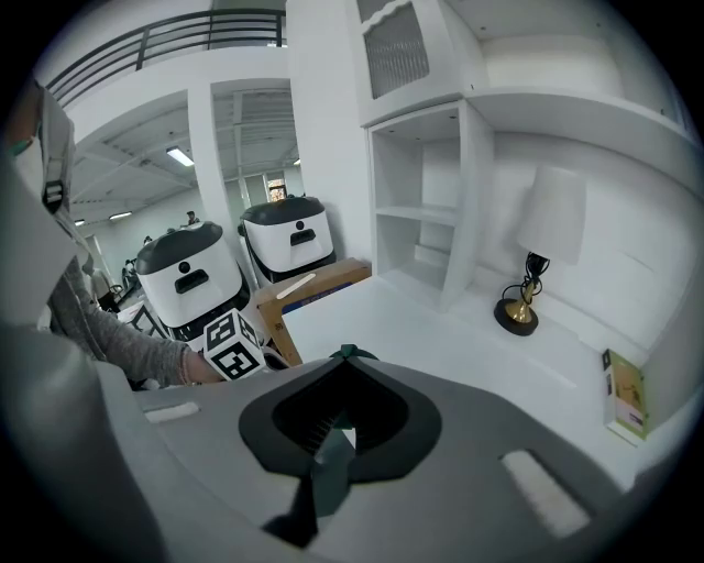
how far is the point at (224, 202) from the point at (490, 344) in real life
1.911m
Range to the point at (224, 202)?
1.226m
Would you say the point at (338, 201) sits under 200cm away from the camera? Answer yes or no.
Yes
